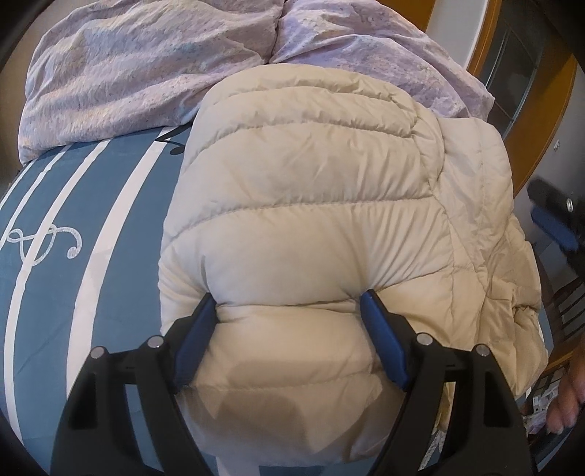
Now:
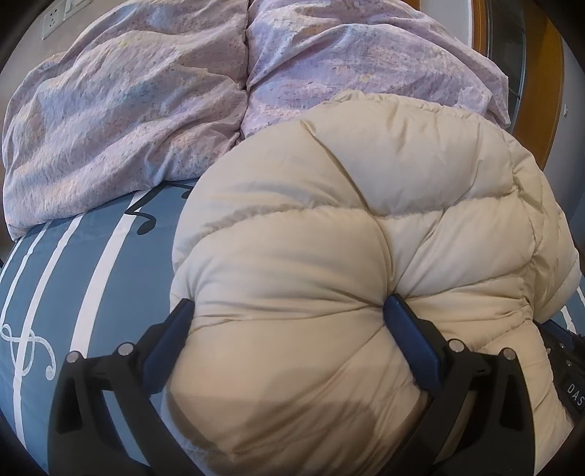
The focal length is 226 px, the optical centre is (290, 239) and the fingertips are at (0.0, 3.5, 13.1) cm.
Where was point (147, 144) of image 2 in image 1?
[187, 90]
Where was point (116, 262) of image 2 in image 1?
[149, 175]
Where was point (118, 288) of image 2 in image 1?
[149, 199]
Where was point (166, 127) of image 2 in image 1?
[205, 81]
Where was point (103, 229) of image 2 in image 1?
[135, 149]
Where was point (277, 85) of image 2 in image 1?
[294, 67]
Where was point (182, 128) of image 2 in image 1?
[215, 84]
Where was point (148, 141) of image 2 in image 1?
[189, 88]
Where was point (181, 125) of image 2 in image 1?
[216, 82]
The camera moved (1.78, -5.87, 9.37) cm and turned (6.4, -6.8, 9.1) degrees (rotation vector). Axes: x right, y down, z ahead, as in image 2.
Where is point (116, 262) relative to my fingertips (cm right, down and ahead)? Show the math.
Same point in image 1: (149, 175)
Lens distortion: too large to triangulate
Depth ≈ 18.2 cm
Right of the camera ≈ -18.1 cm
Down from the camera ≈ 2.4 cm
Offset = (right, down, depth) - fingertips = (-18.1, 2.4, 18.2) - (0.0, 3.5, 13.1) = (-18.1, -1.1, 5.1) cm
Between the fingers? no
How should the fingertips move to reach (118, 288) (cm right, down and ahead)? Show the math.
Same point in image 1: (149, 199)
Lens distortion: too large to triangulate
Depth ≈ 16.0 cm
Right of the camera ≈ -16.0 cm
Down from the camera ≈ 4.5 cm
Offset = (right, down, depth) - fingertips = (-16.0, 4.5, 16.0) - (0.0, 3.5, 13.1) = (-16.0, 1.0, 2.9) cm
Between the fingers? no
